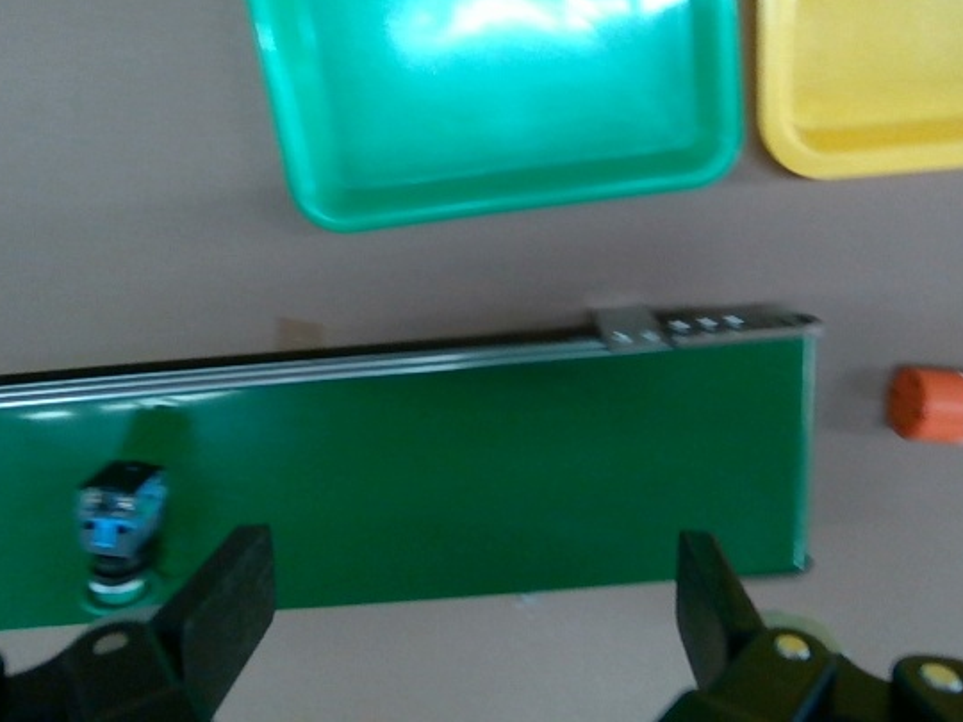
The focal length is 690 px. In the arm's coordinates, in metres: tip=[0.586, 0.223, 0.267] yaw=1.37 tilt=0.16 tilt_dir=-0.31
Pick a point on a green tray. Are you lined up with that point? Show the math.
Green tray: pixel (489, 36)
Going straight down, the gripper lands at: (512, 275)
Error right in the image ~ -0.010 m
Error up in the image ~ 0.139 m
Image right, in the arm's axes = (cos(yaw), sin(yaw)) = (cos(1.37), sin(1.37)) = (0.199, 0.980)
Image up, in the arm's axes = (-sin(yaw), cos(yaw)) = (-0.980, 0.199)
Move = error right * image right + error up * image up = -0.010 * (0.199, 0.980) + 0.139 * (-0.980, 0.199) = (-0.138, 0.018) m
New position = tip + move = (0.586, 0.223) + (-0.138, 0.018) = (0.448, 0.241) m
Length of the move = sqrt((-0.138)**2 + 0.018**2) = 0.139 m
Lined up (within 0.02 m)? 0.139 >= 0.02, so no
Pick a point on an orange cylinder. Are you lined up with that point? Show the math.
Orange cylinder: pixel (937, 405)
Going straight down, the gripper lands at: (512, 275)
Error right in the image ~ 0.254 m
Error up in the image ~ -0.074 m
Image right, in the arm's axes = (cos(yaw), sin(yaw)) = (cos(1.37), sin(1.37)) = (0.199, 0.980)
Image up, in the arm's axes = (-sin(yaw), cos(yaw)) = (-0.980, 0.199)
Move = error right * image right + error up * image up = 0.254 * (0.199, 0.980) + (-0.074) * (-0.980, 0.199) = (0.123, 0.234) m
New position = tip + move = (0.586, 0.223) + (0.123, 0.234) = (0.709, 0.457) m
Length of the move = sqrt(0.123**2 + 0.234**2) = 0.264 m
Lined up (within 0.02 m)? 0.264 >= 0.02, so no
